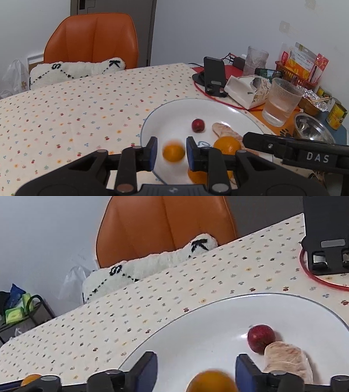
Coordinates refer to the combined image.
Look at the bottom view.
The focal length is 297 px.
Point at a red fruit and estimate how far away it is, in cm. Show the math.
Location: (260, 338)
Edge pixels: (250, 347), (270, 326)
Apparent size = √((270 - 250)² + (347 - 326)²) = 29 px
True size ≈ 2.4 cm
Distance from the camera = focal length · true size / apparent size = 297 · 2.4 / 29 = 24.6 cm
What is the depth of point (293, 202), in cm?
167.6
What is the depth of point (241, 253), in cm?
45.6
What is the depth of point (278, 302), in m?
0.253
